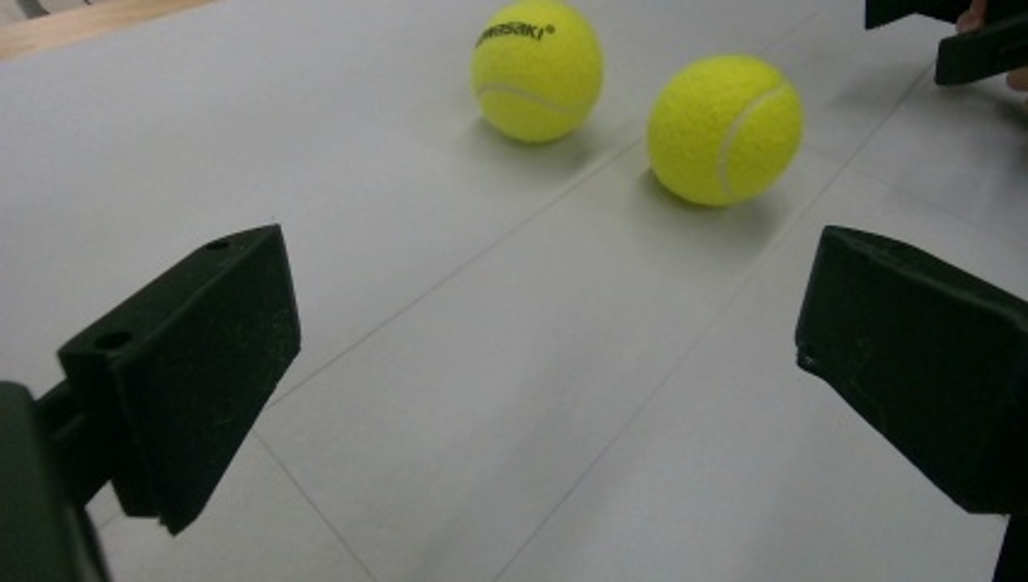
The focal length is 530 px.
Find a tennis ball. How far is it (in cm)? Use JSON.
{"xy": [726, 117], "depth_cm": 21.3}
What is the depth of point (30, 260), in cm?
20.3
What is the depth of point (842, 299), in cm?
8.0
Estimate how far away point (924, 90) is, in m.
0.351
